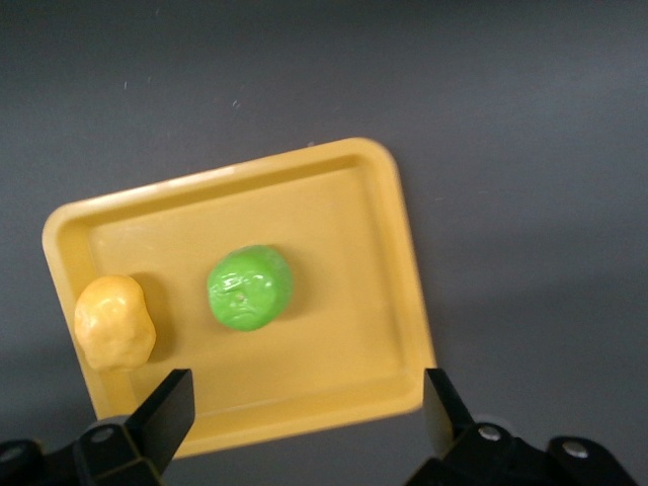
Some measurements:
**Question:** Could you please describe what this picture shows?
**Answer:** A yellow tray holding a shiny green round object and a lumpy yellow-orange object sits on a dark grey surface, with two black gripper fingers at the bottom edge.

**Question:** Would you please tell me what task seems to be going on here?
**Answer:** The gripper seems to be picking up or placing objects in a tray.

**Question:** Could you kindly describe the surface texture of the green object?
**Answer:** Glossy and slightly wrinkled

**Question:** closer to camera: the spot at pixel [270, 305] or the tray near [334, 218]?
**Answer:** spot at pixel [270, 305]

